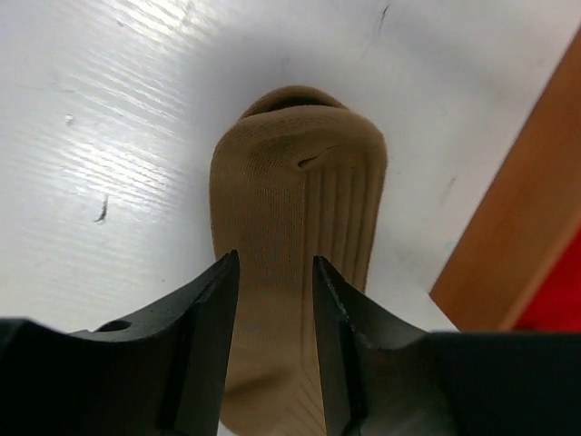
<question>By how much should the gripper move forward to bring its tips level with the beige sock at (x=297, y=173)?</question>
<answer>About 3.2 centimeters along the axis.</answer>
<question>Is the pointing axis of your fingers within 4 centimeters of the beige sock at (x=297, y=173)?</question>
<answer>yes</answer>
